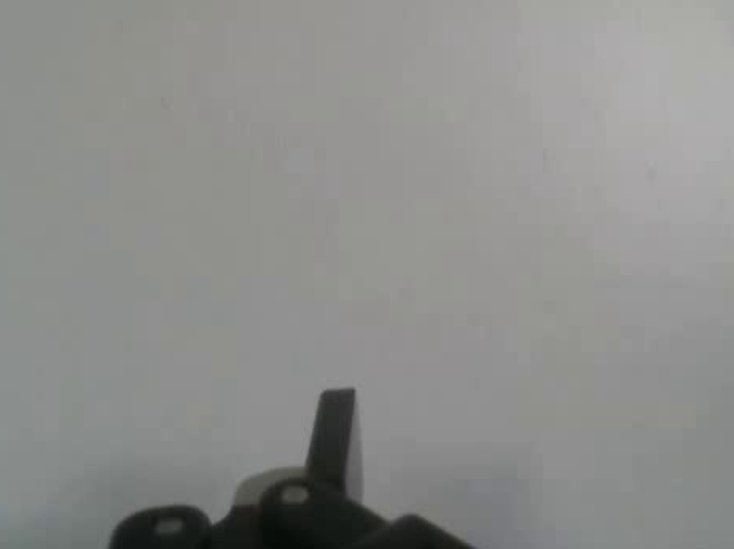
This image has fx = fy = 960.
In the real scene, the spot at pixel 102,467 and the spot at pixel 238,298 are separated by 6.2 centimetres, point to point.
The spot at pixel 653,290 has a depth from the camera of 29.3 centimetres.
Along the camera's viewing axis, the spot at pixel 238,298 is 28.7 centimetres out.
